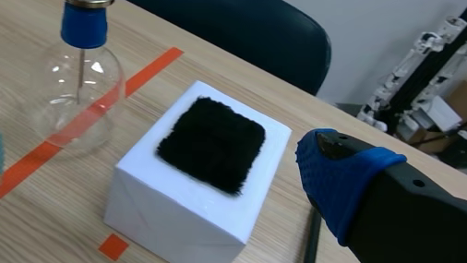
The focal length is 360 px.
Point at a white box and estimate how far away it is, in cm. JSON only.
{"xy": [197, 226], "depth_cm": 26.4}
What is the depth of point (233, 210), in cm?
26.7
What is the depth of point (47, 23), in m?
0.52
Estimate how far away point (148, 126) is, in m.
0.42
